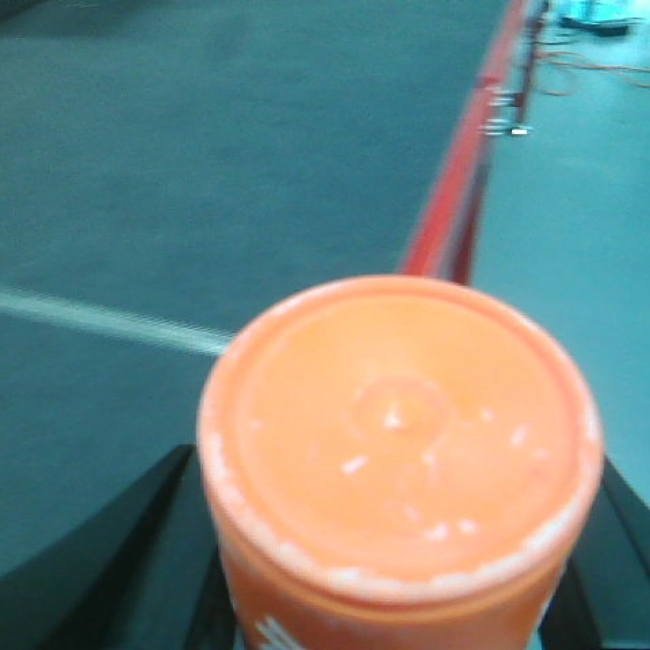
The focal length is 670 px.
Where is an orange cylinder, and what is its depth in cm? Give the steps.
Pixel: (398, 434)
Endpoints: (201, 462), (601, 462)
Size in the image = 601 - 201 = 400 px
Actual size ≈ 4.9 cm
Depth = focal length · actual size / size in the image = 670 · 4.9 / 400 = 8.2 cm
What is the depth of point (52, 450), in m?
0.498
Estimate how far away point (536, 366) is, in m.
0.093
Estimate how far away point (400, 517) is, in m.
0.076
